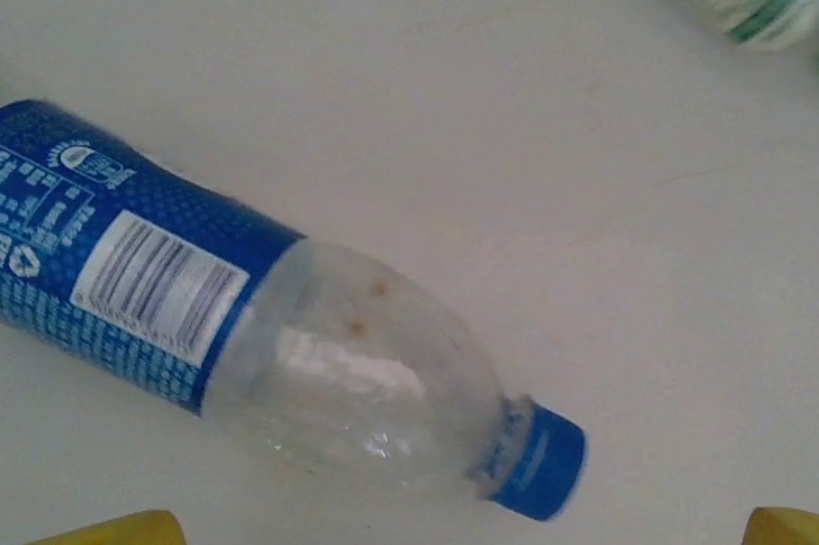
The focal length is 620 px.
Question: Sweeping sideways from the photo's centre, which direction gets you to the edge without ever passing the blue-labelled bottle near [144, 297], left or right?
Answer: right

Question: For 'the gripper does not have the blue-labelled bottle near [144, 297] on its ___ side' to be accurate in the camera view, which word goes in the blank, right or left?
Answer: right

